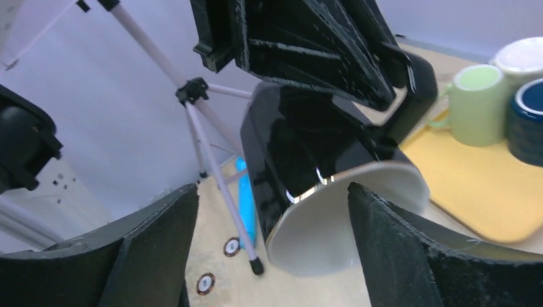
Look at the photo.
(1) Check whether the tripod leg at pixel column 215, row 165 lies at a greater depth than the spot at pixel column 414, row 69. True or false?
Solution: true
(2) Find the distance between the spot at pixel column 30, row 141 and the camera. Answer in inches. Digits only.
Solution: 12.7
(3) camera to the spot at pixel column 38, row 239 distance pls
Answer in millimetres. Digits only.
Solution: 650
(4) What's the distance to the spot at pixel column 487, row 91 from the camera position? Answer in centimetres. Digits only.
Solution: 39.4
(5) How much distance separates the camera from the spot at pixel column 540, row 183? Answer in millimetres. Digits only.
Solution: 376
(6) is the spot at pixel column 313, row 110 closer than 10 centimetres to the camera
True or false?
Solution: false
